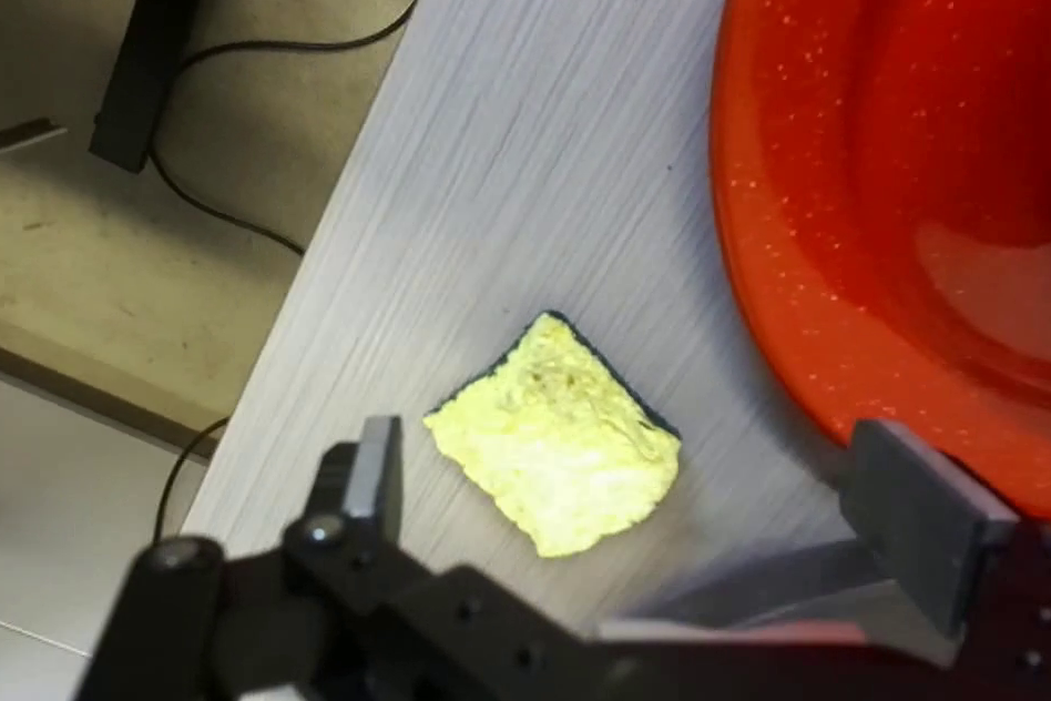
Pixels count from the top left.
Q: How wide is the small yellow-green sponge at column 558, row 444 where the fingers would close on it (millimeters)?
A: Close to 65 millimeters.
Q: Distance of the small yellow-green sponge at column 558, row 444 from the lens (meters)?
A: It's roughly 0.237 meters from the lens.
